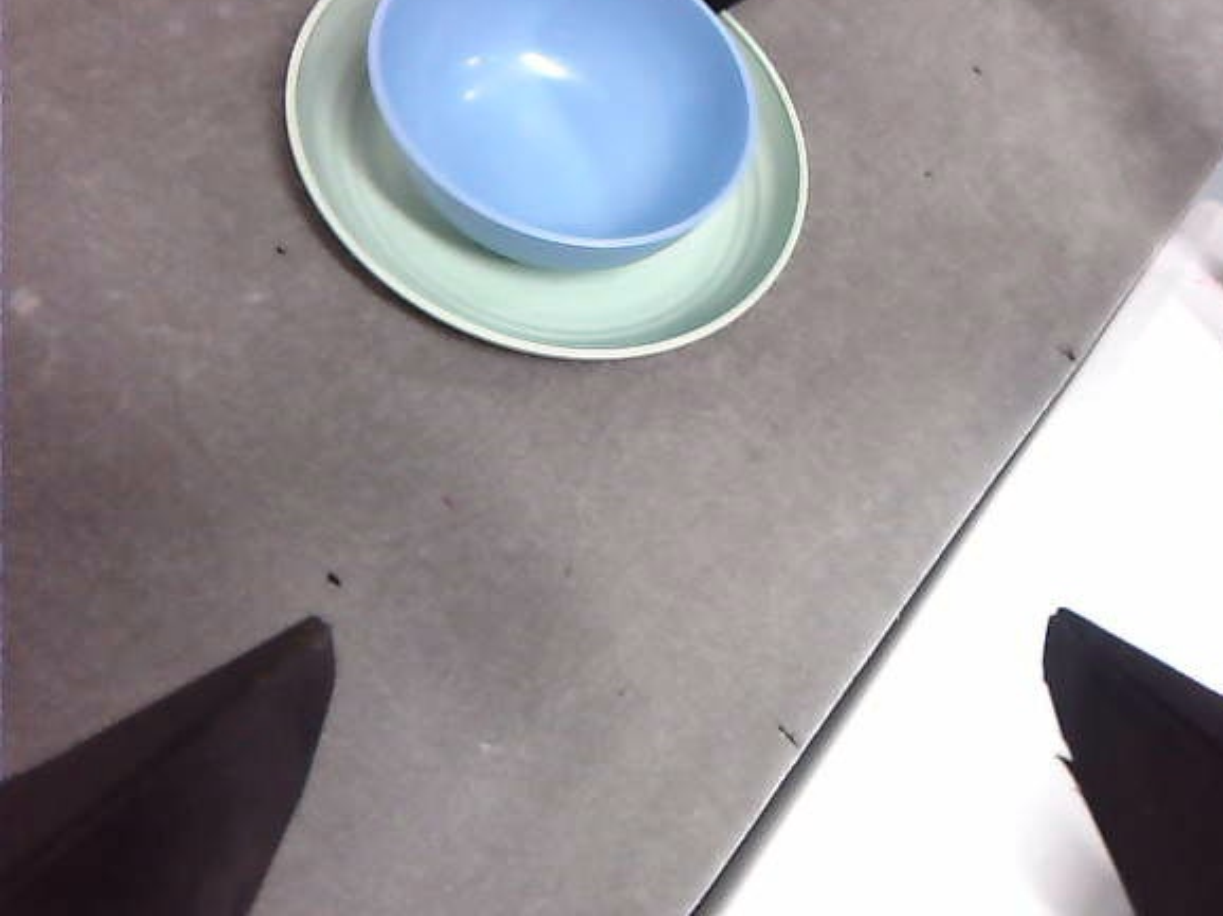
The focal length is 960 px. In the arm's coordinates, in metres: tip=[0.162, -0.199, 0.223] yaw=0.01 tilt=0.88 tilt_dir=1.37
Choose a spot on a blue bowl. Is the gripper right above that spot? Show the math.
Blue bowl: pixel (555, 92)
Going straight down, the gripper lands at: (541, 808)
Gap right in the image ~ -0.016 m
Gap up in the image ~ 0.273 m
Image right, in the arm's axes = (cos(yaw), sin(yaw)) = (cos(0.01), sin(0.01)) = (1.000, 0.010)
Image up, in the arm's axes = (-sin(yaw), cos(yaw)) = (-0.010, 1.000)
Move = gap right * image right + gap up * image up = -0.016 * (1.000, 0.010) + 0.273 * (-0.010, 1.000) = (-0.019, 0.273) m
Goal = tip + move = (0.162, -0.199) + (-0.019, 0.273) = (0.143, 0.074) m
Length of the move = sqrt((-0.019)**2 + 0.273**2) = 0.274 m
Lined up (within 0.02 m)? 0.274 >= 0.02, so no
